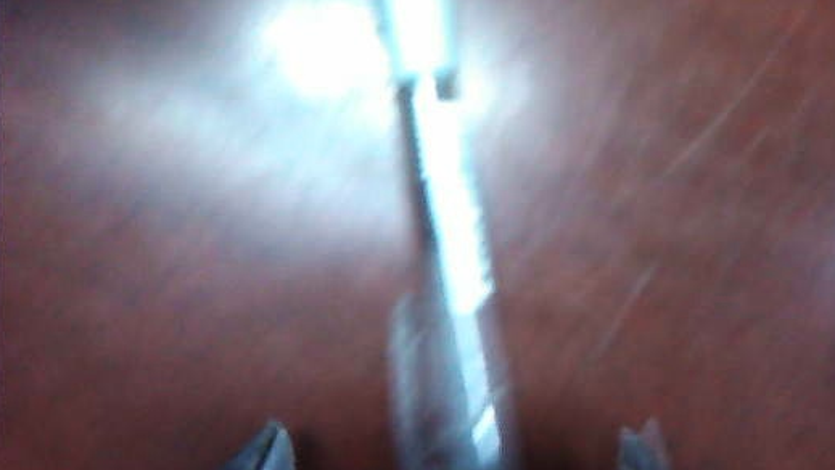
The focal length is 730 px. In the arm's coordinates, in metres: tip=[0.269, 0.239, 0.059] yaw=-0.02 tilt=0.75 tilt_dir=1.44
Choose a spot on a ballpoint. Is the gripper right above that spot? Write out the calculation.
Ballpoint: pixel (436, 263)
Where the gripper would land: (449, 428)
Gap right in the picture ~ -0.002 m
Gap up in the picture ~ 0.025 m
Picture right, in the arm's axes = (cos(yaw), sin(yaw)) = (cos(-0.02), sin(-0.02)) = (1.000, -0.020)
Picture up, in the arm's axes = (-sin(yaw), cos(yaw)) = (0.020, 1.000)
Move = gap right * picture right + gap up * picture up = -0.002 * (1.000, -0.020) + 0.025 * (0.020, 1.000) = (-0.002, 0.025) m
Goal = tip + move = (0.269, 0.239) + (-0.002, 0.025) = (0.267, 0.264) m
Distance to move = sqrt((-0.002)**2 + 0.025**2) = 0.025 m
Lined up (within 0.02 m)? 0.025 >= 0.02, so no
